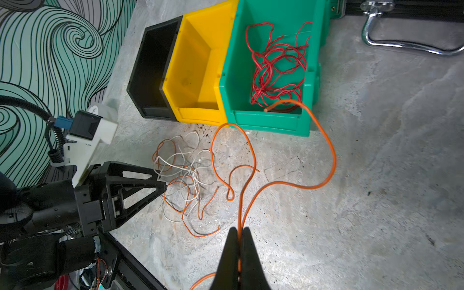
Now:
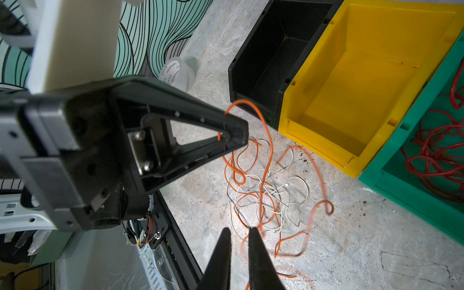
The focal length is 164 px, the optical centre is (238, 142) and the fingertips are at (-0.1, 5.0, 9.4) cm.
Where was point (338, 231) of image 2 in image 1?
[238, 173]
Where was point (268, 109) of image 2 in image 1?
[165, 108]
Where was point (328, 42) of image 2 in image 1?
[183, 45]
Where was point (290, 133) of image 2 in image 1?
[185, 118]
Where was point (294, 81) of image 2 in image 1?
[166, 77]
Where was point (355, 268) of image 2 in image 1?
[254, 192]
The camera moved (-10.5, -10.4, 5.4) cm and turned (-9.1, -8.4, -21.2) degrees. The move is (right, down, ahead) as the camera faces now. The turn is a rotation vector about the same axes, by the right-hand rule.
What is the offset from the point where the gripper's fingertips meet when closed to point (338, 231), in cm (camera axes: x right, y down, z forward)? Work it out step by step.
In image 1: (238, 173)
Lens distortion: small
Without the rotation = (238, 173) rotated by (9.1, 8.4, 21.2) degrees = (255, 150)
Parallax in x = 255 - 338 = -83 px
Pixels from centre = 255 - 238 = 17 px
Depth = (focal length × move right - pixels from centre × move ahead) / parallax = (164 × (-10.5) - 17 × 5.4) / (-83) = (-1722 - 91.8) / (-83) = -1813.8 / (-83) = 21.9 cm
Right of the camera ≈ 13.4 cm
Down from the camera ≈ 11.3 cm
Offset = (right, down, depth) - fingertips = (13.4, 11.3, 21.9) - (-0.1, 5.0, 9.4) = (13.5, 6.3, 12.5) cm
Would the fingertips close on that exact spot? no
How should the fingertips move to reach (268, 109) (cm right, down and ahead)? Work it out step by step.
In image 1: (165, 108)
Lens distortion: small
Without the rotation = (165, 108) rotated by (9.1, 8.4, 21.2) degrees = (210, 62)
Parallax in x = 210 - 268 = -58 px
Pixels from centre = 210 - 238 = -28 px
Depth = (focal length × move right - pixels from centre × move ahead) / parallax = (164 × (-10.5) - (-28) × 5.4) / (-58) = (-1722 - (-151.2)) / (-58) = -1570.8 / (-58) = 27.1 cm
Right of the camera ≈ 4.9 cm
Down from the camera ≈ -5.1 cm
Offset = (right, down, depth) - fingertips = (4.9, -5.1, 27.1) - (-0.1, 5.0, 9.4) = (5.0, -10.1, 17.7) cm
Would the fingertips close on that exact spot? no
